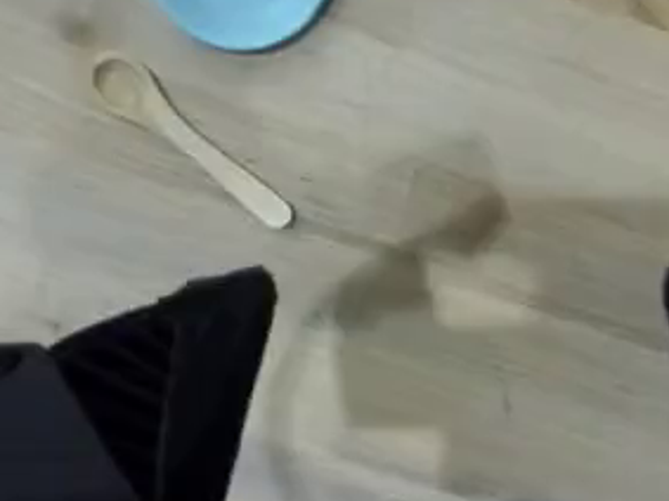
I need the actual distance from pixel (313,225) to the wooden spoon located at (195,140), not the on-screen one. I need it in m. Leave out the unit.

0.064

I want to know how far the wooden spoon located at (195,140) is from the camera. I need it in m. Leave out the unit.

0.394

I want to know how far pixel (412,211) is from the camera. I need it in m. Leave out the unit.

0.385

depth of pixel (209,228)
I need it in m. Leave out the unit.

0.396

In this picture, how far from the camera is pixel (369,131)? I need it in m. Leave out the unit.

0.387

